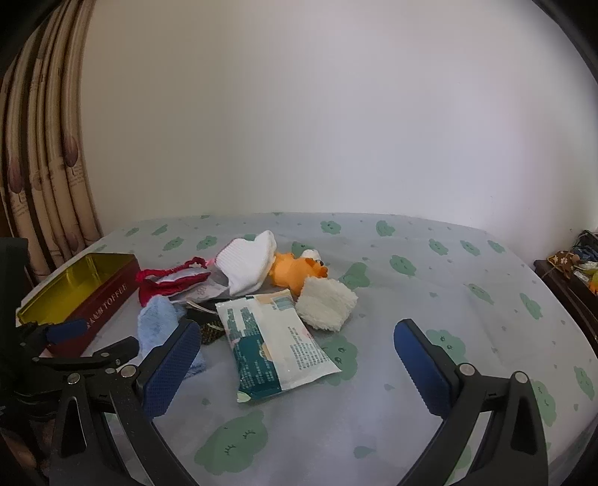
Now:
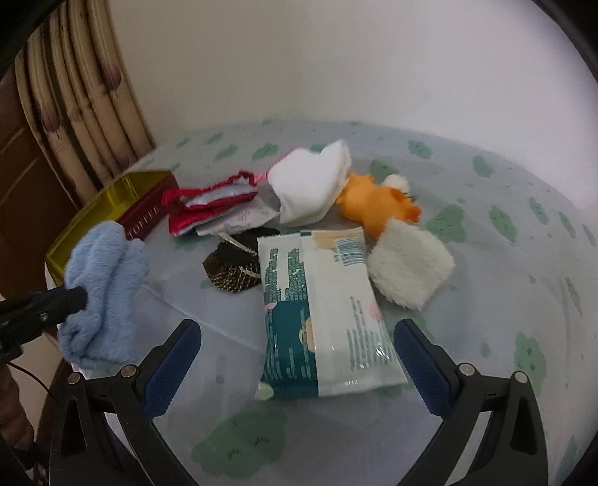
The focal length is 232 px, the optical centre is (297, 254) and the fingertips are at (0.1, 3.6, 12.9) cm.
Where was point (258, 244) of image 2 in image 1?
[217, 307]
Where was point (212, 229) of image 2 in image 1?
[178, 300]
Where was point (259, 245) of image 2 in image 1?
[218, 308]
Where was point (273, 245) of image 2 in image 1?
[228, 306]
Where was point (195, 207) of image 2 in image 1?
[164, 284]
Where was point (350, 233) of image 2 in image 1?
[281, 293]
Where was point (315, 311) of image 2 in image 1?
[267, 338]
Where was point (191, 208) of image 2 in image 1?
[161, 285]
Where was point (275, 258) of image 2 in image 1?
[232, 313]
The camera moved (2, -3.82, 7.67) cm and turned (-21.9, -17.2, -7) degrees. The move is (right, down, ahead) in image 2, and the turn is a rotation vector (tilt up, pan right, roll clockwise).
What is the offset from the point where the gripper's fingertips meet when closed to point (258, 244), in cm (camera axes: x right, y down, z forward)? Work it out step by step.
Match in image 1: (217, 307)
Lens distortion: too large to triangulate
Depth ≈ 18.5 cm
Right of the camera = (x − centre x) × depth / focal length = (258 − 297) × 18.5 / 232 = -3.1 cm
Down from the camera = (y − centre y) × depth / focal length = (244 − 254) × 18.5 / 232 = -0.8 cm
Offset = (right, down, depth) − fingertips = (-3.1, -0.8, 18.5) − (0.1, 3.6, 12.9) = (-3.2, -4.4, 5.6) cm
Would the fingertips close on that exact spot? no
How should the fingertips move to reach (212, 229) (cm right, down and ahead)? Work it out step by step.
Match in image 1: (178, 300)
Lens distortion: too large to triangulate
Depth ≈ 20.9 cm
Right of the camera ≈ -8.1 cm
Down from the camera ≈ -2.3 cm
Offset = (right, down, depth) − fingertips = (-8.1, -2.3, 20.9) − (0.1, 3.6, 12.9) = (-8.2, -5.9, 8.0) cm
Would the fingertips close on that exact spot? no
